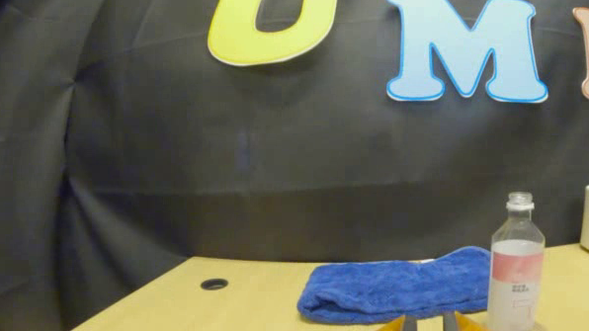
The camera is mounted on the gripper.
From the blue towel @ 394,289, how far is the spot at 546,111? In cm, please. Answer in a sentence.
The 3D distance between the blue towel @ 394,289 and the spot at 546,111 comes to 57.8 cm.
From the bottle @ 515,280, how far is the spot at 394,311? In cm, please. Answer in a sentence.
The 3D distance between the bottle @ 515,280 and the spot at 394,311 comes to 20.2 cm.
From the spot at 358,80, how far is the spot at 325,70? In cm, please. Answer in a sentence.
The 3D distance between the spot at 358,80 and the spot at 325,70 comes to 7.9 cm.
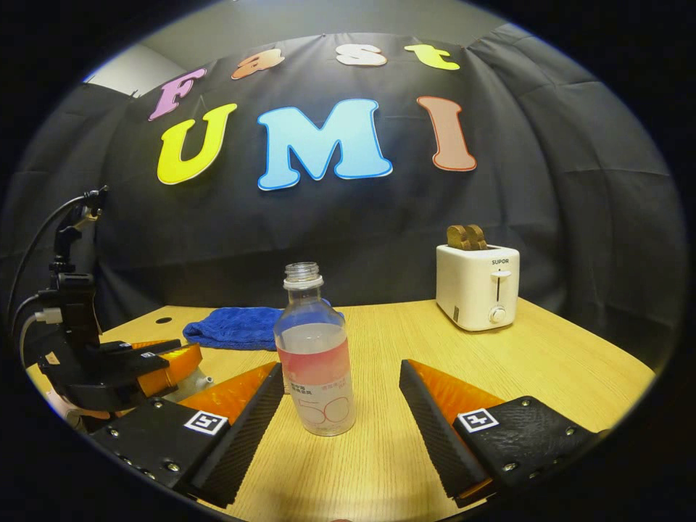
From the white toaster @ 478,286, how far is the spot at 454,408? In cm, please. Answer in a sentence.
The 3D distance between the white toaster @ 478,286 and the spot at 454,408 comes to 30.9 cm.
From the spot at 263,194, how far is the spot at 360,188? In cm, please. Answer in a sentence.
The 3D distance between the spot at 263,194 and the spot at 360,188 comes to 25.9 cm.
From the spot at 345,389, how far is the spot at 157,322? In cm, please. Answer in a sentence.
The 3D distance between the spot at 345,389 and the spot at 157,322 comes to 66.3 cm.
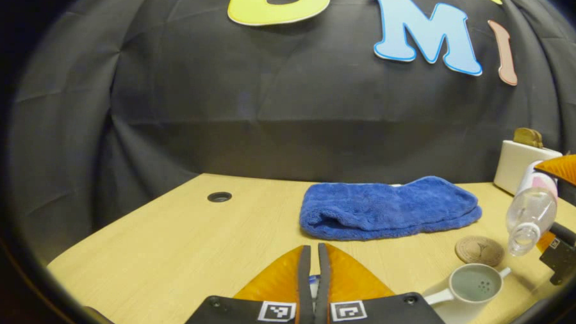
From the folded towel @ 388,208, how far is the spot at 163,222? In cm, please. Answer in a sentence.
The 3D distance between the folded towel @ 388,208 and the spot at 163,222 comes to 41.8 cm.
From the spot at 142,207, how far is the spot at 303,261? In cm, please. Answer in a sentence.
The 3D distance between the spot at 142,207 and the spot at 303,261 comes to 41.8 cm.
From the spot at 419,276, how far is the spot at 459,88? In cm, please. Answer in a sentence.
The 3D distance between the spot at 419,276 and the spot at 459,88 comes to 59.5 cm.
